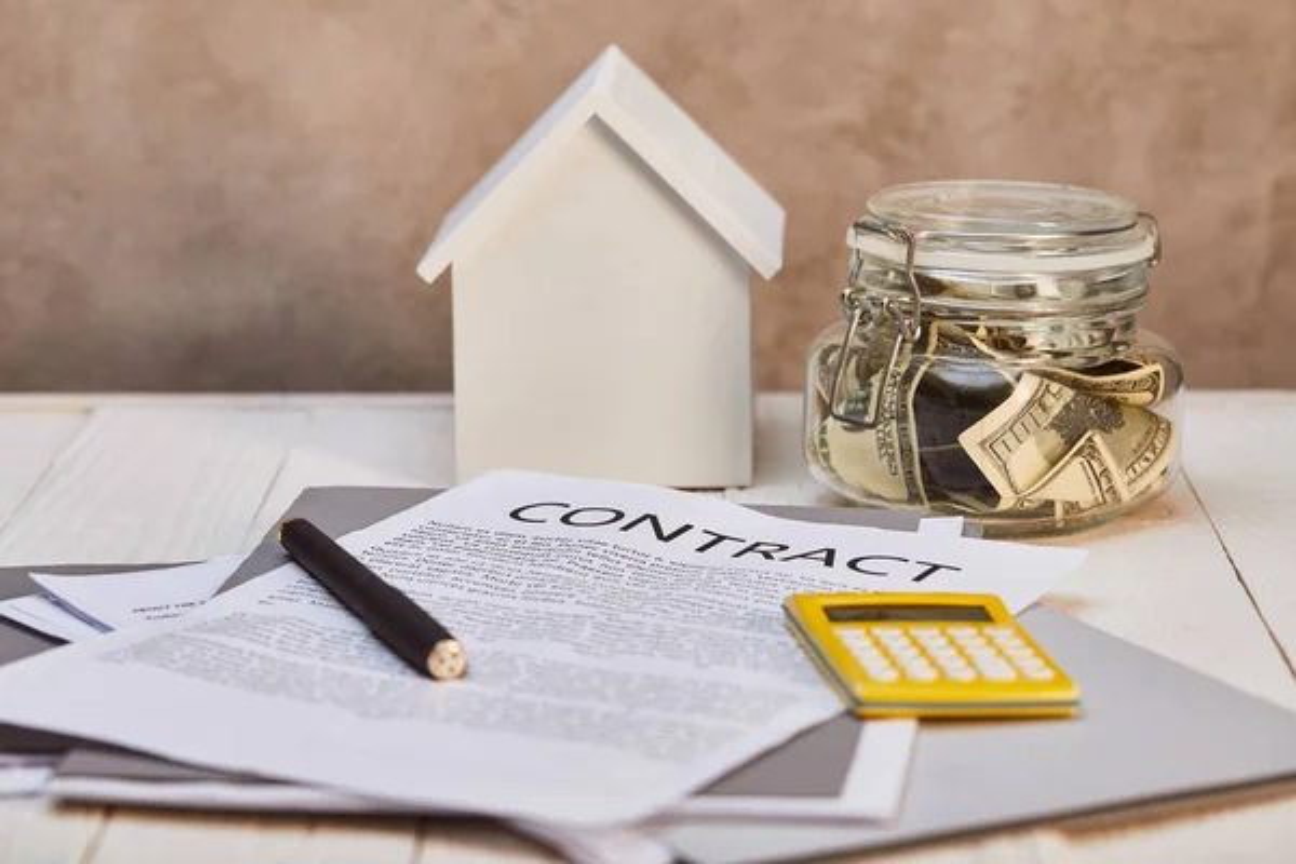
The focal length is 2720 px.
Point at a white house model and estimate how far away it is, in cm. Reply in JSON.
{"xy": [605, 292], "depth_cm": 102.3}
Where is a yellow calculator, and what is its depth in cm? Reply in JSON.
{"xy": [929, 655], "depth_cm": 78.2}
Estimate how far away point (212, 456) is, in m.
1.079
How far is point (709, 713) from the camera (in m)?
0.756
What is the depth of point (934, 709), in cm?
76.3
